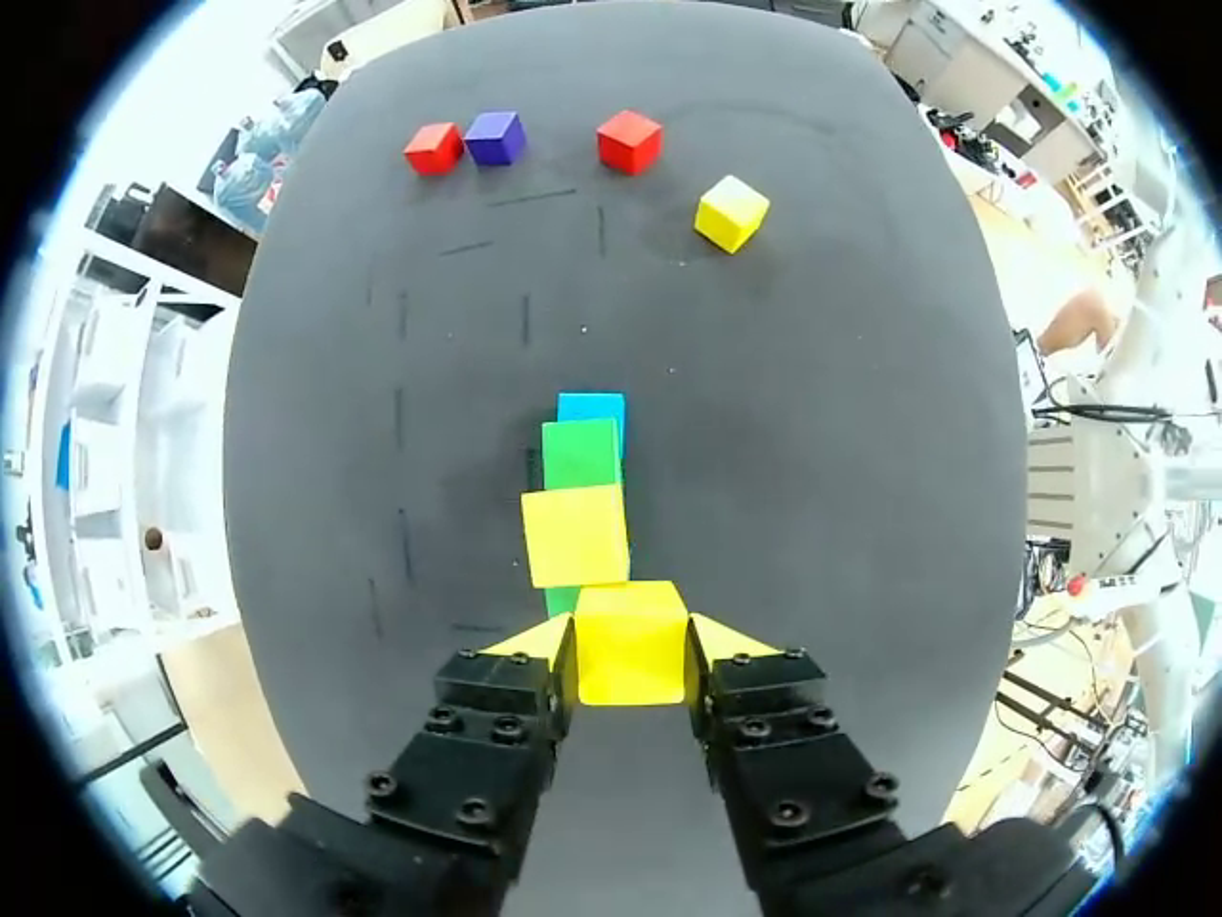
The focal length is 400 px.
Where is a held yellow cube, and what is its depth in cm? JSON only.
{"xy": [631, 646], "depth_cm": 9.8}
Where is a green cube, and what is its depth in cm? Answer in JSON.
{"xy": [579, 453], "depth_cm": 15.1}
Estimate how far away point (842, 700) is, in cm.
20.6
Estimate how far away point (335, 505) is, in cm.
21.3
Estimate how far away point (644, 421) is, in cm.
21.1
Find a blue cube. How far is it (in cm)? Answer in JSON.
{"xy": [590, 407], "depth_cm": 18.2}
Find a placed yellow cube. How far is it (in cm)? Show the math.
Location: (575, 535)
Edges: (526, 541), (625, 531)
Size in pixels = sqrt((625 - 526)^2 + (541 - 531)^2) = 100 px
Physical size ≈ 3.1 cm
Distance = focal length * physical size / size in pixels = 400 * 3.1 / 100 = 12.4 cm
